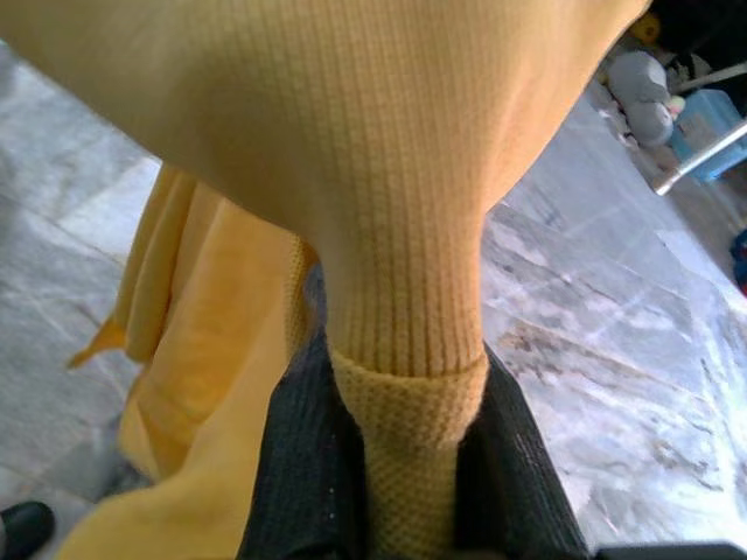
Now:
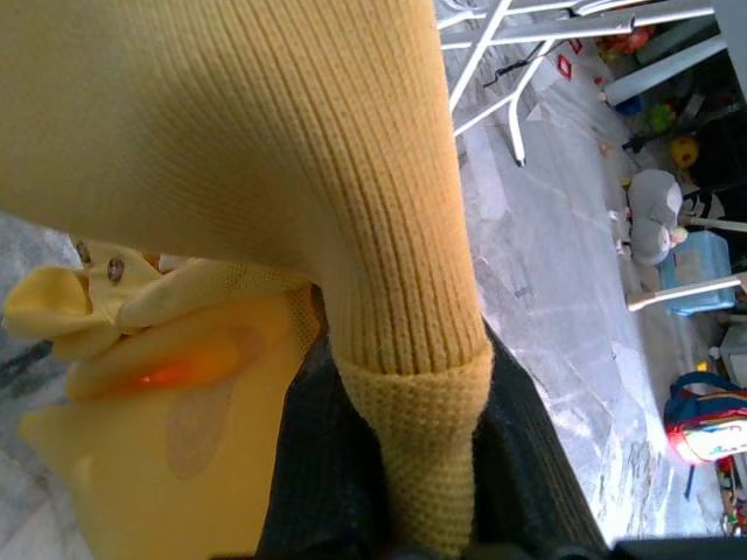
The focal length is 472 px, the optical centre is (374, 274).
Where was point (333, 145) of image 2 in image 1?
moved
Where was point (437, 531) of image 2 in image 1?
moved
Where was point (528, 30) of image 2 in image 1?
out of view
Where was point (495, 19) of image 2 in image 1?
out of view
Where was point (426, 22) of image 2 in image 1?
out of view
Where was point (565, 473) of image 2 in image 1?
on the gripper
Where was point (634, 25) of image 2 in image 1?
out of view
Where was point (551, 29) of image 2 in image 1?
out of view
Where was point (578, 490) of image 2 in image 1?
on the gripper
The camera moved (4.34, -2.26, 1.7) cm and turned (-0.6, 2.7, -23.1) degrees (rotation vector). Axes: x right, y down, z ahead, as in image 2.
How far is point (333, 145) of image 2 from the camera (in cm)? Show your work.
Match in image 1: it moved, so can't triangulate
Depth by eye ≈ 5.7 cm
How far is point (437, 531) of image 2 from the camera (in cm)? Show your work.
Match in image 1: it moved, so can't triangulate
Depth by eye ≈ 6.0 cm
